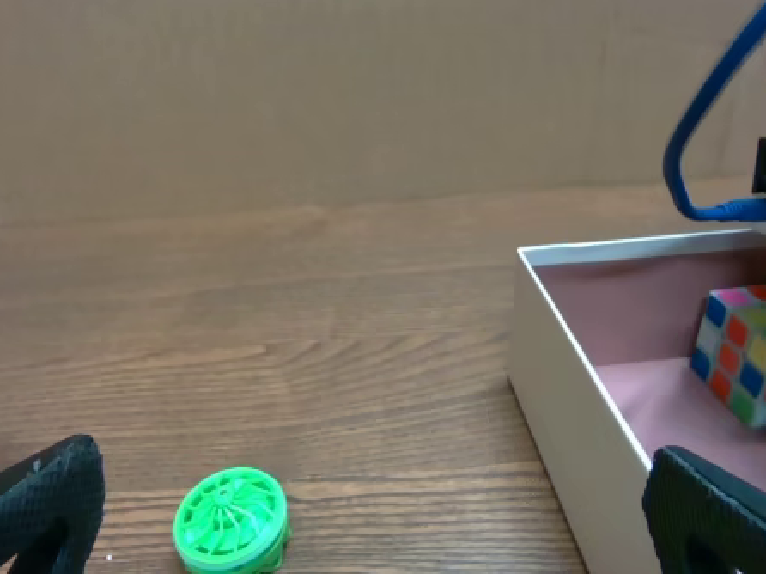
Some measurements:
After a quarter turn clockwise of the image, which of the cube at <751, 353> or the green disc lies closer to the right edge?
the cube
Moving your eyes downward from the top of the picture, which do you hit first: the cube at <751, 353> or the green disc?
the cube
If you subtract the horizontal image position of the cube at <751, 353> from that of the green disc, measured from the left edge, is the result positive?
no
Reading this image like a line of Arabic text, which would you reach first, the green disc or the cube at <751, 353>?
the cube
